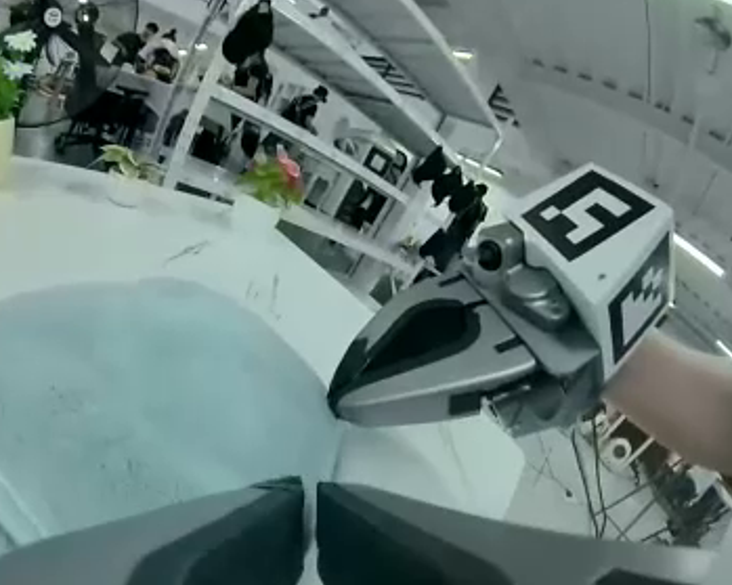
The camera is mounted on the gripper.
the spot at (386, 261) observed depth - 2.34 m
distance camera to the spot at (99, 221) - 0.28 m
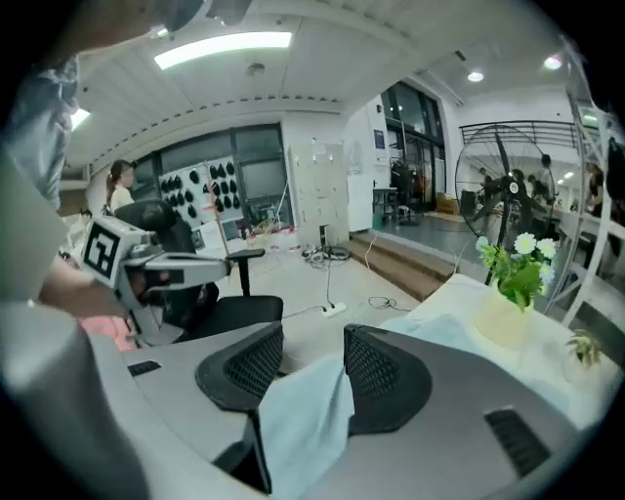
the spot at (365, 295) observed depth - 1.42 m
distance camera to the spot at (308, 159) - 2.07 m
